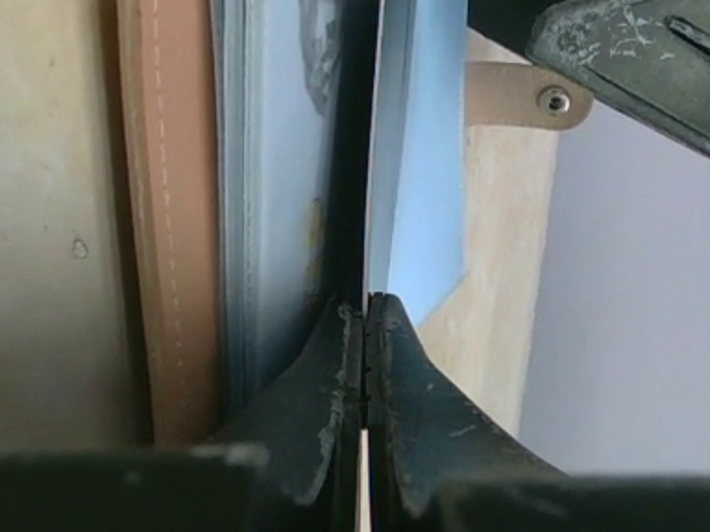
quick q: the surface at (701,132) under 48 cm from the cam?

yep

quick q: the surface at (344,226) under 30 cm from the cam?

yep

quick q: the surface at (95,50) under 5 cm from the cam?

nope

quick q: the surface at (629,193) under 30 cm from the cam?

nope

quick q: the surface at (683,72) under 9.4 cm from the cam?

nope

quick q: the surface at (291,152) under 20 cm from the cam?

yep

